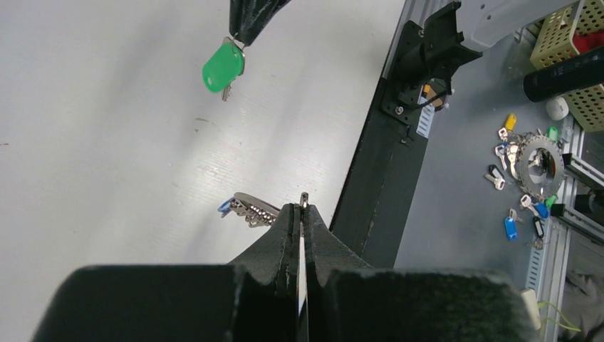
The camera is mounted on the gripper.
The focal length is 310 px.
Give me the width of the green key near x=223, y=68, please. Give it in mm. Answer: I'd say 22 mm.
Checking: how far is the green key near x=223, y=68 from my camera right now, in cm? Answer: 21.5 cm.
